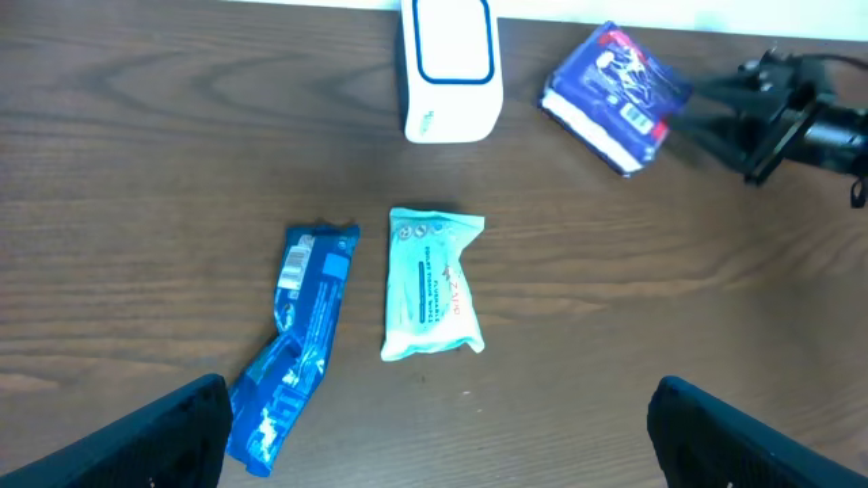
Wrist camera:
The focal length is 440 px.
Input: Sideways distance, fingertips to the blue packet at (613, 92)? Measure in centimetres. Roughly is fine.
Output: right by 18
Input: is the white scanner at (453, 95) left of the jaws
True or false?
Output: false
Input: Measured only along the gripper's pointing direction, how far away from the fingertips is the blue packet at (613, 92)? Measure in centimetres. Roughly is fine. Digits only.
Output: 39
